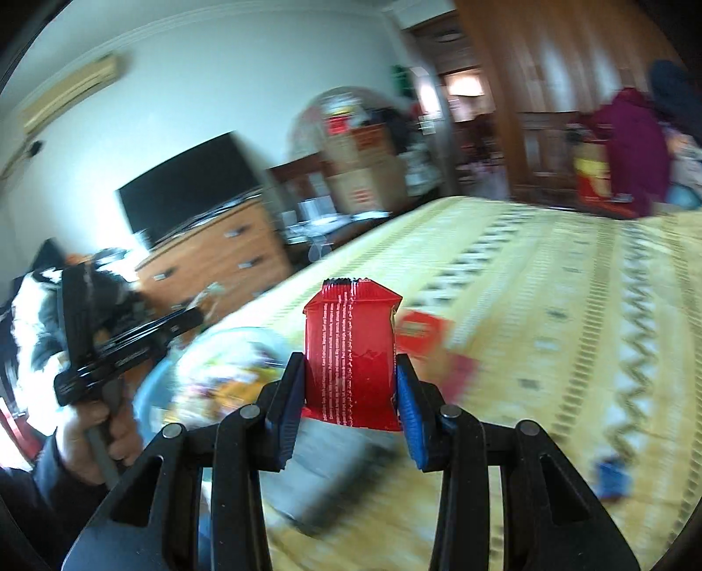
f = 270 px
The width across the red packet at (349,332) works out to 3.8 cm.
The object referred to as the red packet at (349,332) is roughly 6.5 cm long.
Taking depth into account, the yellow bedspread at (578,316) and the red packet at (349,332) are 58.4 cm apart.
